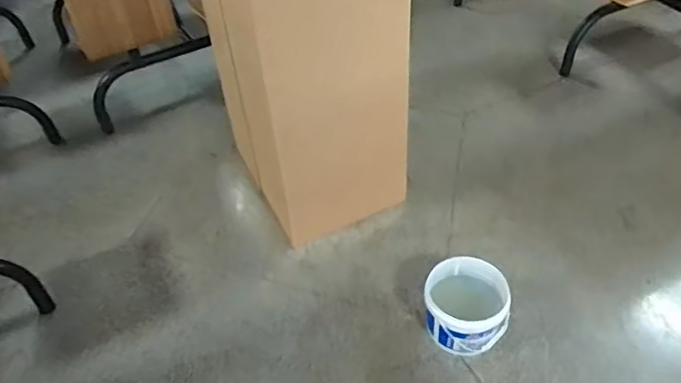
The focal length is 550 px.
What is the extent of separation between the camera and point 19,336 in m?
1.64

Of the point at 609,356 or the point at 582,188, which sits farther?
the point at 582,188

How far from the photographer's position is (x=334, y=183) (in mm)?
1911

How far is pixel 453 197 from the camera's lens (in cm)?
201.8

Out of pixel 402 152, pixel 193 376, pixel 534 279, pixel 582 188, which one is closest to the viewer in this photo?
pixel 193 376

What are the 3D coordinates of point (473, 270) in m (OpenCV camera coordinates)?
(0.382, 0.225, 1.583)

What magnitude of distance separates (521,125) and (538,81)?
346mm

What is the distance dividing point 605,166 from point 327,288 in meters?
1.26

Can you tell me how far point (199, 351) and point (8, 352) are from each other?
55.1 centimetres

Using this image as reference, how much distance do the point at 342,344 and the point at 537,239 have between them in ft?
2.44

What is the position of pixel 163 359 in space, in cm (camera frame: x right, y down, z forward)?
(-51.8, 49.2, 161.6)

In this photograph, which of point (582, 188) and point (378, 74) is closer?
point (378, 74)

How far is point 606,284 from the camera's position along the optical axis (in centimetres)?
175.4

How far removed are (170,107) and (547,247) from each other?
1806mm

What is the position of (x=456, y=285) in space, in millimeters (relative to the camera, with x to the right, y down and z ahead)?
(331, 268, 1574)

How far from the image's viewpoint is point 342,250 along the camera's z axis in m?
1.85

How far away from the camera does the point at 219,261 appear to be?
1.93m

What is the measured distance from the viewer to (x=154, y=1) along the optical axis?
6.688 ft

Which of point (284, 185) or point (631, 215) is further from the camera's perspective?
point (631, 215)

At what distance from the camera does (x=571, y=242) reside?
186.3cm

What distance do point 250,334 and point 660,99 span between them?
1.99 meters

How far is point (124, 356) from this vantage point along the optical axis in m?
1.62

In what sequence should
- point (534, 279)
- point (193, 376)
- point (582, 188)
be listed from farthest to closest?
point (582, 188) → point (534, 279) → point (193, 376)
